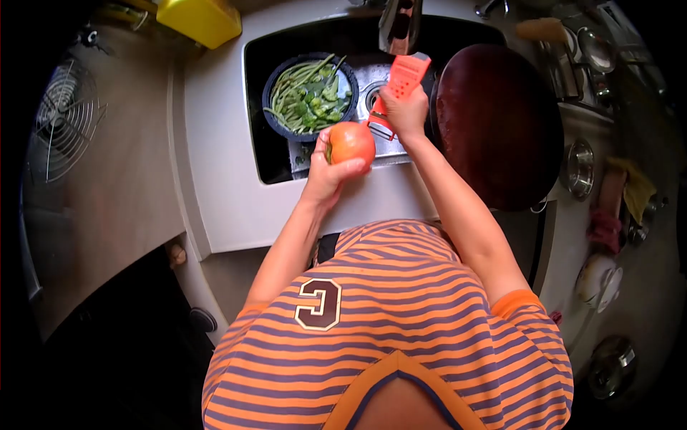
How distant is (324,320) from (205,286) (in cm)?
40.6

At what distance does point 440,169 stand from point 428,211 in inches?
5.89

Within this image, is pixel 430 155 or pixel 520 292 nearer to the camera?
pixel 520 292

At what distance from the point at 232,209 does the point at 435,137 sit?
17.10 inches

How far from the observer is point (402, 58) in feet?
0.939

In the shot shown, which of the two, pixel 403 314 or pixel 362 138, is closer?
pixel 403 314

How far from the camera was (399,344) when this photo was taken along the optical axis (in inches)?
6.73

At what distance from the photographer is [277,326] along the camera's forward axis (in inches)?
7.28

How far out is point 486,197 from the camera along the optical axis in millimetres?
379

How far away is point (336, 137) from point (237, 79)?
291 mm

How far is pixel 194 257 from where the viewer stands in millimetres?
407

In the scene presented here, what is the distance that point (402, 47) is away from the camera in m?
0.178

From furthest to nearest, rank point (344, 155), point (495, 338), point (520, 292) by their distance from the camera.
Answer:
1. point (344, 155)
2. point (520, 292)
3. point (495, 338)

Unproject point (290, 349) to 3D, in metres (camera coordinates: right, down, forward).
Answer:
(-0.056, 0.106, 0.160)

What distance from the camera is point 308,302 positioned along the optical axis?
0.210 metres

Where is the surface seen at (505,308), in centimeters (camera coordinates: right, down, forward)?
(16.2, 9.1, 18.6)

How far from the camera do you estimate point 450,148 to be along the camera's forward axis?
35.5cm

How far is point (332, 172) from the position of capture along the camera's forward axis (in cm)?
29.3

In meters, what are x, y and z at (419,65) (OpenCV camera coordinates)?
(0.103, -0.257, 0.279)

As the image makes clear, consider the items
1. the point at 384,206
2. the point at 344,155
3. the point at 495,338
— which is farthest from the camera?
the point at 384,206

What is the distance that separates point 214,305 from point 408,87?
2.065 ft

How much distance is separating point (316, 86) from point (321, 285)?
0.458 metres

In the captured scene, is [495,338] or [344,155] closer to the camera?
[495,338]
